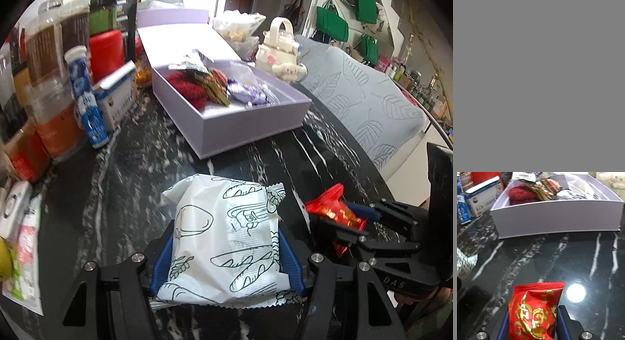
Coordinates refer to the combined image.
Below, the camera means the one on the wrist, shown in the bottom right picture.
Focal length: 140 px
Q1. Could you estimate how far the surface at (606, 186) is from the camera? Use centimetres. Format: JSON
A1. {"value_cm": 27.4}

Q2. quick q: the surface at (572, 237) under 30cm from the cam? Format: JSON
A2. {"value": true}

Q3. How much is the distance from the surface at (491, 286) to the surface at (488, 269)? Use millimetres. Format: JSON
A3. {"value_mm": 32}

